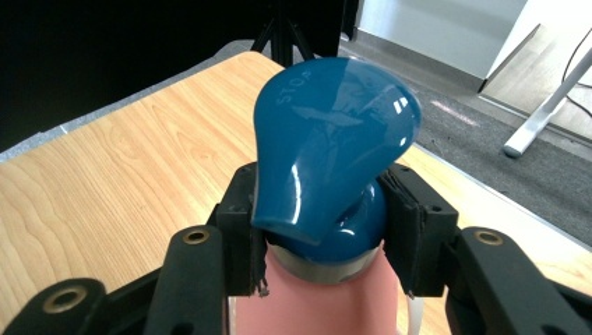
Checking: how far is the spot at x=293, y=30 from the pink bottle at x=314, y=299?
A) 2785 mm B) 1434 mm
Answer: B
How far does the camera sit from the pink bottle at x=314, y=299?
A) 126 mm B) 85 mm
Answer: B
Let me know whether the spot at x=307, y=200 is farther from the camera than 30 mm.
A) Yes B) No
Answer: A
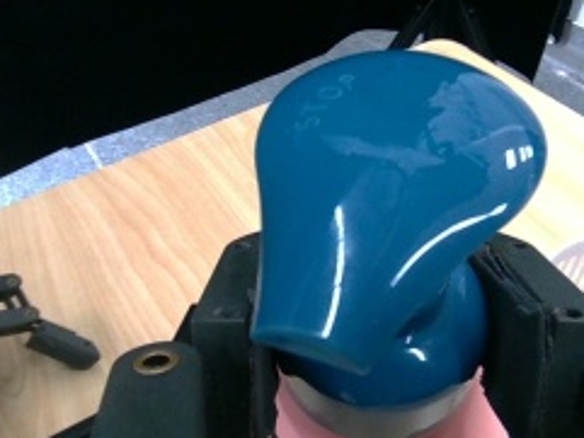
Checking: how far is the spot at x=197, y=3 from the spot at x=447, y=134?
A) 287 mm B) 612 mm C) 2784 mm D) 1306 mm
Answer: D
How far does the camera sit from the spot at x=335, y=180?
A) 13 mm B) 37 mm C) 22 mm D) 63 mm
Answer: D
Let me know whether the spot at x=260, y=6 is farther from the camera than 2500 mm.
A) Yes B) No
Answer: B
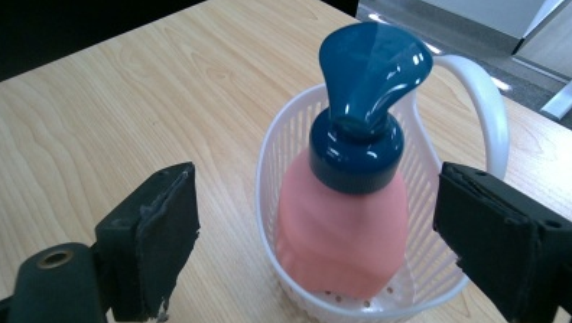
Checking: how far is the spot at x=325, y=94 from the white basket at x=481, y=111?
A) 62 mm B) 97 mm C) 235 mm D) 151 mm
Answer: B
How far does the camera sit from the pink pump bottle at x=344, y=227?
A) 135 mm B) 247 mm
Answer: A
Let me know whether the spot at x=26, y=126 is farther from the camera than 100 mm.
A) Yes B) No
Answer: A
